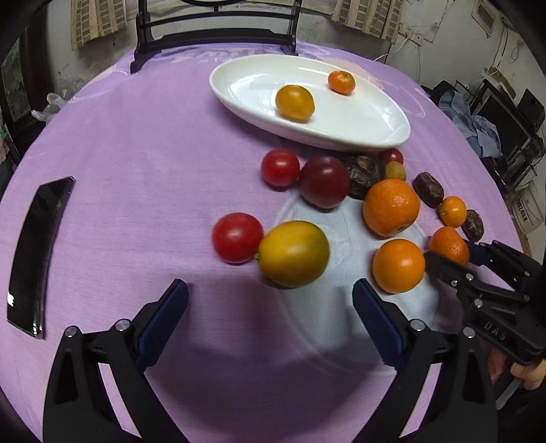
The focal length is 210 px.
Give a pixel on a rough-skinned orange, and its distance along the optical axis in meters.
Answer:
(449, 244), 0.122 meters

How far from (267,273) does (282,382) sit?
0.066 metres

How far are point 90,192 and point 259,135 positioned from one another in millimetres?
171

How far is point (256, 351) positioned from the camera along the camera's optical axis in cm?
10.4

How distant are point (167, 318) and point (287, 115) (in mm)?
204

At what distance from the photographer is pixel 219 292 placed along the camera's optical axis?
0.388ft

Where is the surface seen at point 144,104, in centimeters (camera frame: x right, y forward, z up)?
(-16.4, 20.5, 15.8)

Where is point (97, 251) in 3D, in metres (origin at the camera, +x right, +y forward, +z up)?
(-0.127, 0.116, -0.020)

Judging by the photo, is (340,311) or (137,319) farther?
(340,311)

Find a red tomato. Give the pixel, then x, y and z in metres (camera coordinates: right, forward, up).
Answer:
(237, 238), at (-0.017, 0.112, -0.007)

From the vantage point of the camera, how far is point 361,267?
0.450ft

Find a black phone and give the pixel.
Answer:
[34, 252]

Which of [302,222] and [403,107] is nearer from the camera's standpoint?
[302,222]

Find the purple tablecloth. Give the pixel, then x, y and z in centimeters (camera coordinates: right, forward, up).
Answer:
(137, 153), at (-12.6, 16.3, 6.7)

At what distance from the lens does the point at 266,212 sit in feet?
0.494

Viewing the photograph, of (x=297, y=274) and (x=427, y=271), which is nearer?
(x=297, y=274)

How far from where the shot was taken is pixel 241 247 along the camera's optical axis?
0.113 metres

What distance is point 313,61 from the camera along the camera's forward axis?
0.272 meters

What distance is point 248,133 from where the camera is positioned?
19.0 cm

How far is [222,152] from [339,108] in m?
0.170

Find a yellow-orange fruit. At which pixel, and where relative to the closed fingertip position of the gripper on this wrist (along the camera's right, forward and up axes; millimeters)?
(294, 103), offset (24, 49, 153)

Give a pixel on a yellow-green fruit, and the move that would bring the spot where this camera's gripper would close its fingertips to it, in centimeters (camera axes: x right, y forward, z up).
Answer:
[293, 253], offset (1.2, -2.6, 2.0)

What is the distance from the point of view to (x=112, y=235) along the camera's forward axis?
124 mm
